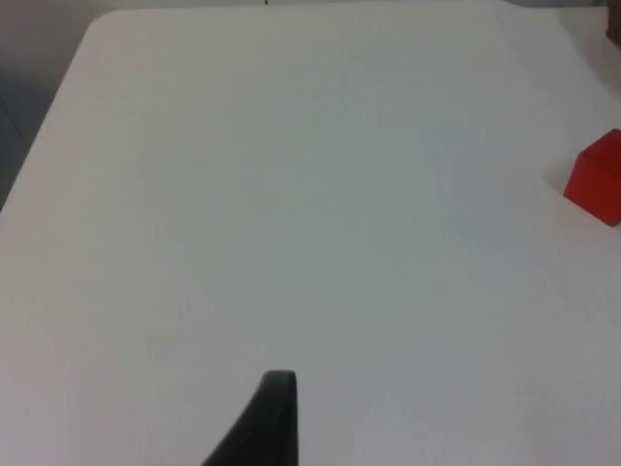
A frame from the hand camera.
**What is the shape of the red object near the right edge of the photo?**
The red object appears to be shaped like a cube.

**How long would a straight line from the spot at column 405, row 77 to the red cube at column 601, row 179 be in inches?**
The distance is about 9.7 inches.

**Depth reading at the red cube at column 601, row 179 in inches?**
It's roughly 19.1 inches from the lens.

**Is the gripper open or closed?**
Cannot be determined from this view

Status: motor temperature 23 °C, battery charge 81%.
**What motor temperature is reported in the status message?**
23 °C

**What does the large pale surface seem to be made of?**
It seems to be made of a smooth, hard material, possibly laminate or plastic.

